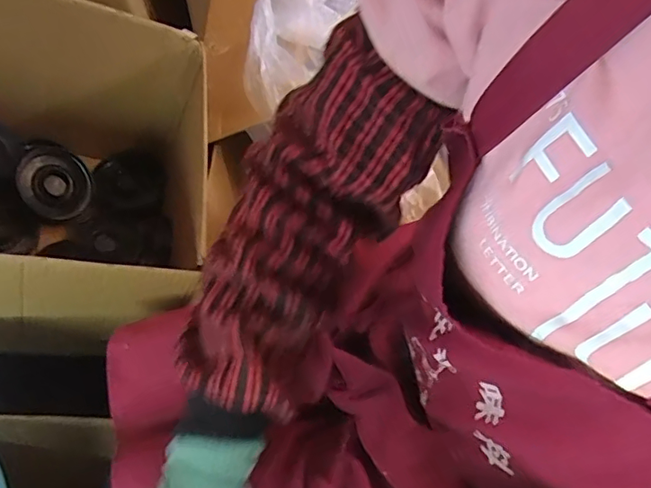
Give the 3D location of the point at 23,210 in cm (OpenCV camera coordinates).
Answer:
(-51.0, -5.7, 87.3)

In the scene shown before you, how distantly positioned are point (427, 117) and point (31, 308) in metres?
0.51

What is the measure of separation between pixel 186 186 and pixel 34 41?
33.7 centimetres

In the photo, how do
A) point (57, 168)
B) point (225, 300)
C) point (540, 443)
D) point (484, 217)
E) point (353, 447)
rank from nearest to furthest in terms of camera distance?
point (484, 217) → point (540, 443) → point (225, 300) → point (353, 447) → point (57, 168)

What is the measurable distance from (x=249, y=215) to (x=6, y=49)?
2.288 feet

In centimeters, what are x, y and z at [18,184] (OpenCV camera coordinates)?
(-52.0, -10.1, 87.5)

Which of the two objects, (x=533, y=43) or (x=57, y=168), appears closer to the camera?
(x=533, y=43)

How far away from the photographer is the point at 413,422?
45.8 cm

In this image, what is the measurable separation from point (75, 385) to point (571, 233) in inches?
30.76

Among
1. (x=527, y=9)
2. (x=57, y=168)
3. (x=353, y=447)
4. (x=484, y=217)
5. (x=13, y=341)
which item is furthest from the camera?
(x=57, y=168)

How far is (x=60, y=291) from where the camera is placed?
576 millimetres

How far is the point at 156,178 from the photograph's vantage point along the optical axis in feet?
3.18

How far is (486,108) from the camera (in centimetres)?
27.6

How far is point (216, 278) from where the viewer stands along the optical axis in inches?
14.15

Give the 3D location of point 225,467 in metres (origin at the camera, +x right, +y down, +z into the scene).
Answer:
(-0.062, 0.138, 0.321)

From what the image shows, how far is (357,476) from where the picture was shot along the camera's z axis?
0.50m

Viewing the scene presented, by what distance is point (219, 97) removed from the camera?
0.88 m

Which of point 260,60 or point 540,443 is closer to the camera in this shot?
point 540,443

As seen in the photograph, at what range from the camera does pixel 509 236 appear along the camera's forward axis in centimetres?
24.8

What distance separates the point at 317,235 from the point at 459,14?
16.1 cm

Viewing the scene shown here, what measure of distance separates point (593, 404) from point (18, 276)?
1.760ft

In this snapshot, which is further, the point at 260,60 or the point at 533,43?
the point at 260,60

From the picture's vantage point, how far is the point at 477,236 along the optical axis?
268mm
